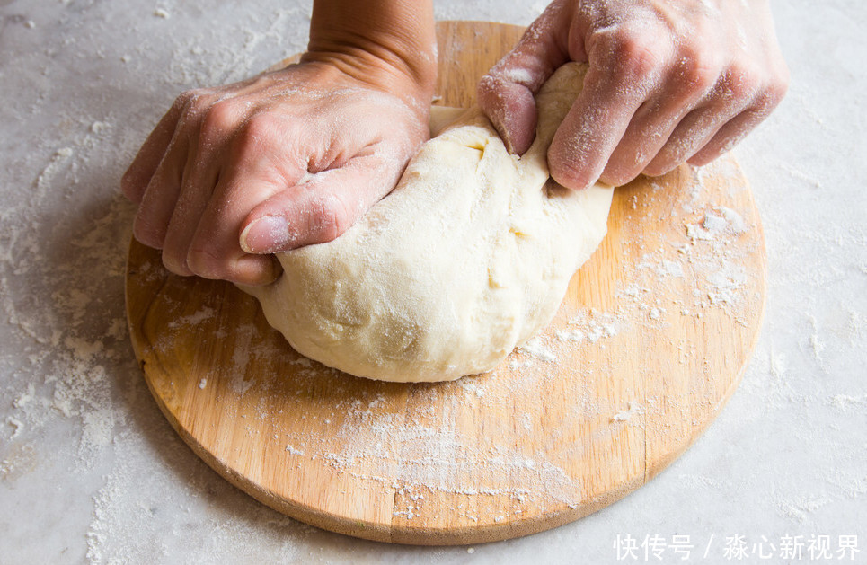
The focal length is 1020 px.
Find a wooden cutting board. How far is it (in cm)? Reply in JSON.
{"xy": [504, 417], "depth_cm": 48.1}
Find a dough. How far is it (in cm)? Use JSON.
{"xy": [446, 258], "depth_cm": 45.0}
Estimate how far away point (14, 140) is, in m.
0.60
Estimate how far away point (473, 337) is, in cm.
45.9
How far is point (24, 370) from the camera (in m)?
0.52
